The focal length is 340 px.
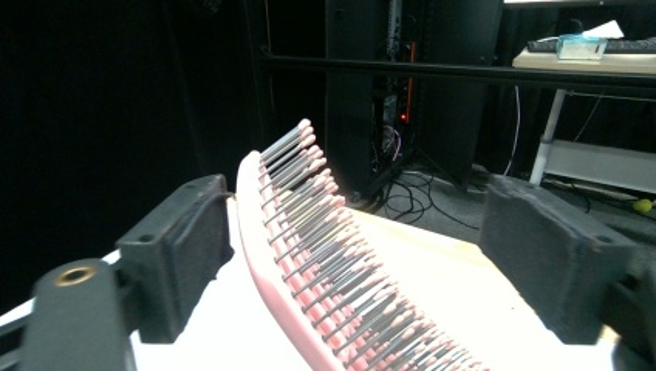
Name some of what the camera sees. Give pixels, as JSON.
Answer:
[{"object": "pink hairbrush", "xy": [325, 262]}]

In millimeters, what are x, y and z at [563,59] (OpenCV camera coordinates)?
(652, -347, 919)

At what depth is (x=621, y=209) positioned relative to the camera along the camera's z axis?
5.215 feet

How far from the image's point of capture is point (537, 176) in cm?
139.5

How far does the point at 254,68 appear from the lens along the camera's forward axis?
50.17 inches

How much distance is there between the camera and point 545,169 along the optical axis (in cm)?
142.3

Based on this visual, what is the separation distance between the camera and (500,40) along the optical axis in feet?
5.20

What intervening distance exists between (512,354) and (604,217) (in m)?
1.72

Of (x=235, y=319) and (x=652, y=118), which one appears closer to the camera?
(x=235, y=319)

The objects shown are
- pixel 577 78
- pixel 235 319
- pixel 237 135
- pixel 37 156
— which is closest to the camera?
pixel 235 319

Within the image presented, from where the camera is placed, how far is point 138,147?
1.11 m

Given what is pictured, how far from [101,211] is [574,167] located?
1.76 m

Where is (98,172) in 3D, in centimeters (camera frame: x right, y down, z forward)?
(-69.8, -4.0, 101.8)

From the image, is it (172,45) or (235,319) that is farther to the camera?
(172,45)

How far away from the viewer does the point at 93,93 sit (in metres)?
0.95

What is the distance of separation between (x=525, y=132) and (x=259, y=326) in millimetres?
1487

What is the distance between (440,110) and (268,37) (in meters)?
0.90

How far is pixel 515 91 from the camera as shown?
4.549 feet
